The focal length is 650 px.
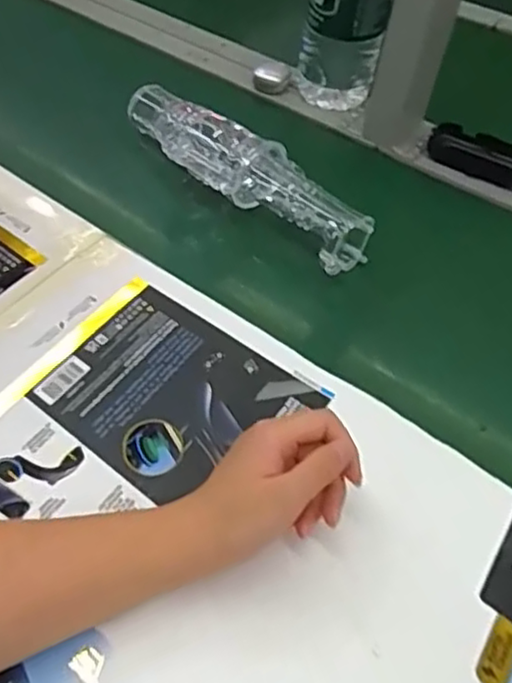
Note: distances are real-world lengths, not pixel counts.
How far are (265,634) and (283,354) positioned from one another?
0.657 feet

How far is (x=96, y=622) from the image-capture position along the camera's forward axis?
1.281 feet

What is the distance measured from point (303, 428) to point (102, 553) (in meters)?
0.14

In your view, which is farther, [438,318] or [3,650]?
[438,318]

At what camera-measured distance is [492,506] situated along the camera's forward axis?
18.86 inches

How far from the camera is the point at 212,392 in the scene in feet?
1.67

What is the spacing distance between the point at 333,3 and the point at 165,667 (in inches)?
23.86

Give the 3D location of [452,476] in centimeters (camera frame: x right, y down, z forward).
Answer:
(13.4, 8.9, 48.8)

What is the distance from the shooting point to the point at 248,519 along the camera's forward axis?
1.287ft

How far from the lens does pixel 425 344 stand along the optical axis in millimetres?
965

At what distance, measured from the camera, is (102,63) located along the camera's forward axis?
0.83 meters

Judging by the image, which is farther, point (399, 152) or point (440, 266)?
point (440, 266)

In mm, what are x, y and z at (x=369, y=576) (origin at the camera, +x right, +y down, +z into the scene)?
(68, 140, 437)

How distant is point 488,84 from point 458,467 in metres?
0.69

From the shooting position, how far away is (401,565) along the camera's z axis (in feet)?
1.46

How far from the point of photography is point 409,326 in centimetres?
96.0

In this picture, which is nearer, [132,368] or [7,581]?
[7,581]

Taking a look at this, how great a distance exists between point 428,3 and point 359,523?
18.08 inches

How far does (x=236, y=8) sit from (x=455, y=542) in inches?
64.66

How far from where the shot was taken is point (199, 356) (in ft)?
1.73

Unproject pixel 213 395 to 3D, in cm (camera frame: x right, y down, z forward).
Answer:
(-3.3, 3.9, 50.9)

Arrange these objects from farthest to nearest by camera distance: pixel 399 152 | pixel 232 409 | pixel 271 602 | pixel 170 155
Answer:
pixel 399 152
pixel 170 155
pixel 232 409
pixel 271 602

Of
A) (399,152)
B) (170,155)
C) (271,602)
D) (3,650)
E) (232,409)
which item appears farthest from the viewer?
(399,152)
